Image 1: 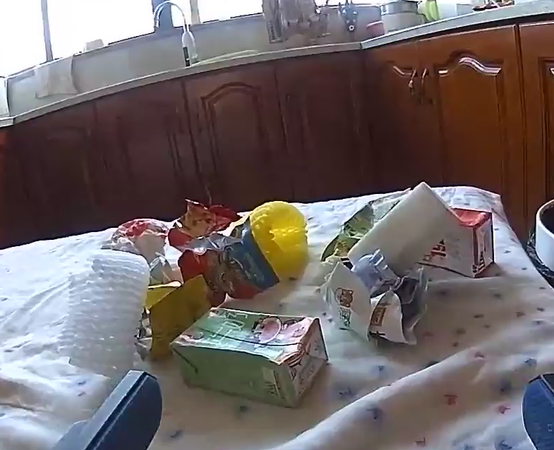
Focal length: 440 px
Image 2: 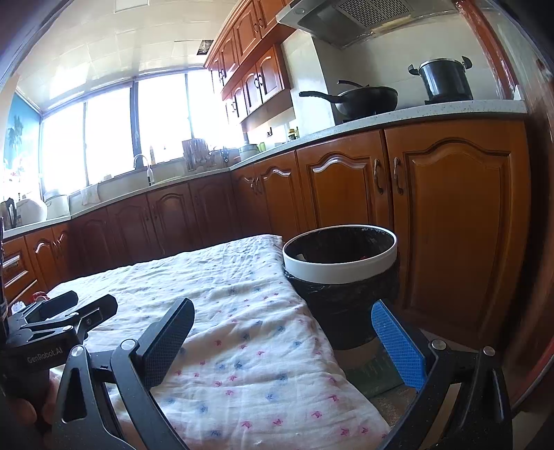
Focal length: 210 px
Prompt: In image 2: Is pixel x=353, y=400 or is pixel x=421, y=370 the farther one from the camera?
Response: Pixel x=353, y=400

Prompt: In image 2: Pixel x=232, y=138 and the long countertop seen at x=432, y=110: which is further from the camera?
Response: Pixel x=232, y=138

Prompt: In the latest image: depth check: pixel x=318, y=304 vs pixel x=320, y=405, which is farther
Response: Pixel x=318, y=304

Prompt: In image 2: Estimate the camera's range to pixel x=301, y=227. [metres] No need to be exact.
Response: 1.1 m

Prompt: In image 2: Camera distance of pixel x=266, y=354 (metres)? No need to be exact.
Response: 0.2 m

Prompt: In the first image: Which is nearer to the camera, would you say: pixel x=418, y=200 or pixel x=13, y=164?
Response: Pixel x=418, y=200

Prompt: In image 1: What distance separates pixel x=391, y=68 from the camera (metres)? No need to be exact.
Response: 1.4 m

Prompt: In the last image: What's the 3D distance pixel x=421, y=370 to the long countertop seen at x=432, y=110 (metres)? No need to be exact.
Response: 0.6 m

